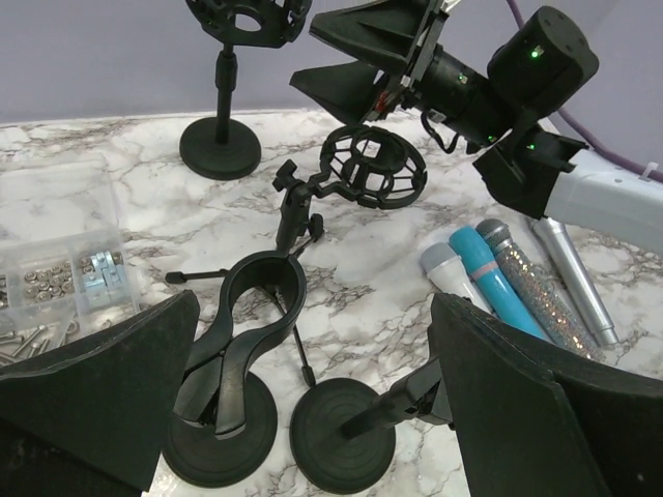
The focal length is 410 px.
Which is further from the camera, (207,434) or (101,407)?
(207,434)

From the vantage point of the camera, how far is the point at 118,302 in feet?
1.376

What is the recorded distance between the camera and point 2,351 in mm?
371

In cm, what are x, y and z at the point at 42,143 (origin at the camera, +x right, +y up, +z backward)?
(-36.5, 13.8, -50.2)

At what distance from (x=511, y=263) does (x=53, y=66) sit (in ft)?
2.060

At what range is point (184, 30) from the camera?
1.631ft

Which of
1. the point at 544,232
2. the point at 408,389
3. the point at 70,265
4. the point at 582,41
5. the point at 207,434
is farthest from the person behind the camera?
the point at 544,232

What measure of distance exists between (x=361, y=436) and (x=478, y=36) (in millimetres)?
648

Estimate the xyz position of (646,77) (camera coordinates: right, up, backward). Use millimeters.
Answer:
(554, 312, -711)

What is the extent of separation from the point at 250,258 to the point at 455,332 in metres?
0.130

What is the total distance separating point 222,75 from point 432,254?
1.097 ft

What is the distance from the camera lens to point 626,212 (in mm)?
331

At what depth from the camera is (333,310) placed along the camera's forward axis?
19.20 inches

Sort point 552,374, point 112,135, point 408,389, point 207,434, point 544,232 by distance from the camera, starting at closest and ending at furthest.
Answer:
point 552,374, point 408,389, point 207,434, point 112,135, point 544,232

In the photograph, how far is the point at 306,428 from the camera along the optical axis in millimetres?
398

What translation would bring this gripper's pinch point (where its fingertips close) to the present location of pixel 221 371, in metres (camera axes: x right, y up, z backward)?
(-0.048, -0.038, -0.044)

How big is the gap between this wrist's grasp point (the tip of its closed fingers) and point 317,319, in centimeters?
33.2

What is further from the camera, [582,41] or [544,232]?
[544,232]

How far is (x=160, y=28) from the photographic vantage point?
0.484 metres

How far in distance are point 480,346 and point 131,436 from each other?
90 millimetres

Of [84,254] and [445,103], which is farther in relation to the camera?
[84,254]

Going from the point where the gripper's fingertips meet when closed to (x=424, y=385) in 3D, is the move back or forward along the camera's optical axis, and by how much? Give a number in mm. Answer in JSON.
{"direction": "forward", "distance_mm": 76}

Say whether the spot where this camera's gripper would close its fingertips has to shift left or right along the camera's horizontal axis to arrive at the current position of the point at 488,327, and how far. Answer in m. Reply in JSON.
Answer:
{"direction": "right", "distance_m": 0.047}

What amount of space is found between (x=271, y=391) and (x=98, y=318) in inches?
7.52

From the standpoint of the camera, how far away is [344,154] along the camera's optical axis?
0.400 metres

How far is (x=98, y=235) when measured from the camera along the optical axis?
45.6cm

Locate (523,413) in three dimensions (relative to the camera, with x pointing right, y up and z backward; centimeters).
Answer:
(3.8, -3.2, -8.0)
